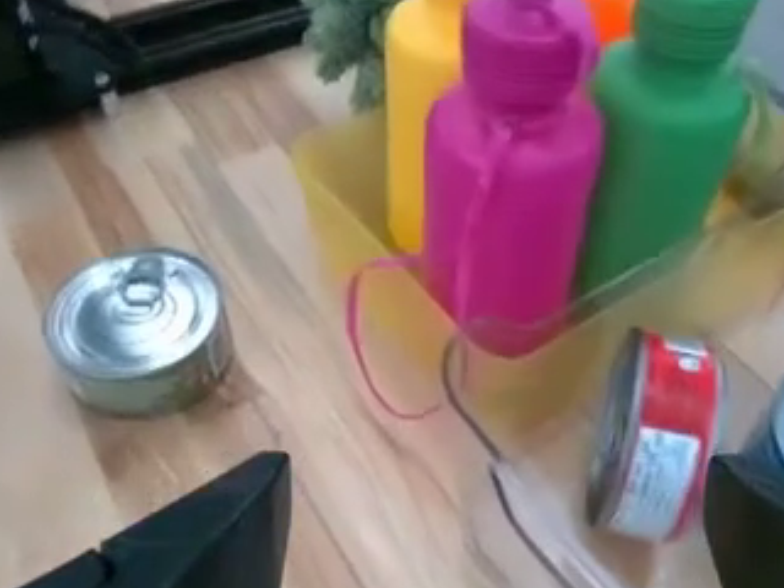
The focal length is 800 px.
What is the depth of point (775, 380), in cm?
40.9
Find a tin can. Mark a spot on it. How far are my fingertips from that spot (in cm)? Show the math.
Where the fingertips would meet: pixel (501, 485), depth: about 10.9 cm
Tin can: pixel (138, 336), depth: about 37.5 cm
Forward = object depth - fingertip depth = 37.5 - 10.9 = 26.6 cm
Right of the fingertips: about -14.5 cm
Down from the fingertips: about -2.4 cm
Straight-line distance = sqrt(forward^2 + right^2 + down^2) = sqrt(26.6^2 + (-14.5)^2 + (-2.4)^2) = 30.4 cm
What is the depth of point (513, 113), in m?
0.296
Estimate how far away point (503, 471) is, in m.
0.371
